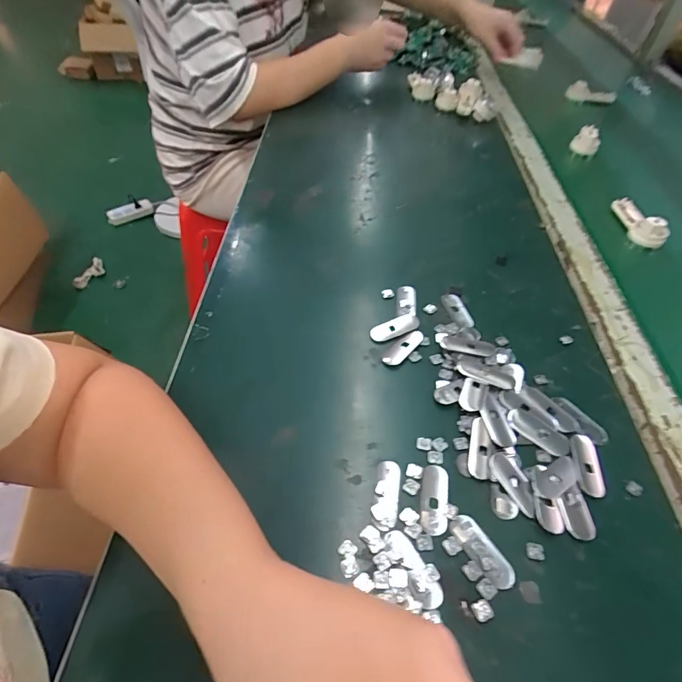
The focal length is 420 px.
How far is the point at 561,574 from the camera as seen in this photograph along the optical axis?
0.28 metres

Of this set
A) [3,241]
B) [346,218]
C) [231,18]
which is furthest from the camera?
[3,241]

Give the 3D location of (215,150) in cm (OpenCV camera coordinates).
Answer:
(-25.4, -38.6, 84.0)

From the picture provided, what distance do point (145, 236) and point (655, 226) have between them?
1.50 m

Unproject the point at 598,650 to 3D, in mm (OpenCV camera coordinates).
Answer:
(155, 186, 251)

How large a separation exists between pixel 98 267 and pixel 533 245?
136.5 centimetres

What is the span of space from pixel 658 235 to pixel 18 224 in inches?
52.86

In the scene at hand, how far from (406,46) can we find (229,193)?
47.4cm

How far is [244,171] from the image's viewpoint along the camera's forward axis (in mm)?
868

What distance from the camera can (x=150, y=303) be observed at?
4.599 ft

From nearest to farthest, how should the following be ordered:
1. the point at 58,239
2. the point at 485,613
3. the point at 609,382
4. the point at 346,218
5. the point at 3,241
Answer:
the point at 485,613, the point at 609,382, the point at 346,218, the point at 3,241, the point at 58,239

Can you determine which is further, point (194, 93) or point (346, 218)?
point (194, 93)

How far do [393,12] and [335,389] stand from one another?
3.204ft

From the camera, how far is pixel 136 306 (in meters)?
1.41

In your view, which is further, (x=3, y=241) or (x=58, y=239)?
(x=58, y=239)

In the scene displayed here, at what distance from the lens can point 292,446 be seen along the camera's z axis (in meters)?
0.33

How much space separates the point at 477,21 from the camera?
748mm

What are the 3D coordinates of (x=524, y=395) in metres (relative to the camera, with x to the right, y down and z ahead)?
(0.158, 0.047, 0.360)

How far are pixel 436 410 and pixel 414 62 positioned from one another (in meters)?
0.86

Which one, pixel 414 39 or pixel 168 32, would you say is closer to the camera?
pixel 168 32

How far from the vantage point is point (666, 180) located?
915 millimetres

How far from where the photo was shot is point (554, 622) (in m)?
0.26

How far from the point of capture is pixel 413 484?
1.023 ft
